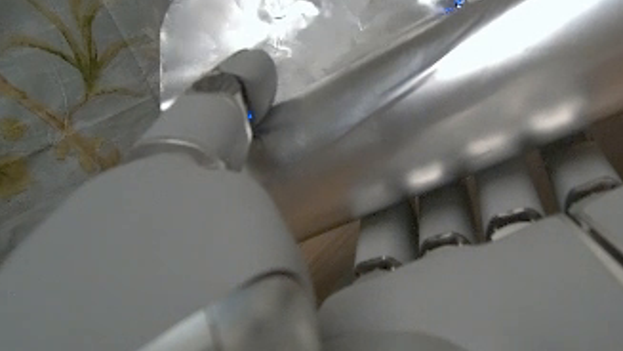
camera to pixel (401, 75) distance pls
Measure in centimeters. 9.6 centimetres.
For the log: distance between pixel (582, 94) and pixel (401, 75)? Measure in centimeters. 4.0 centimetres.
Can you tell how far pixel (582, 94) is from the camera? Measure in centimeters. 8.2 centimetres.
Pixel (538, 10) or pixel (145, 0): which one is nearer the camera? Pixel (538, 10).
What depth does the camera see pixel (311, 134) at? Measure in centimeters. 10.8 centimetres.
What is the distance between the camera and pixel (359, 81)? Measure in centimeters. 10.3 centimetres.
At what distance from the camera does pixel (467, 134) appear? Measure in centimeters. 9.3 centimetres.
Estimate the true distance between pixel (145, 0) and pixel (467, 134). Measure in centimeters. 51.3 centimetres.
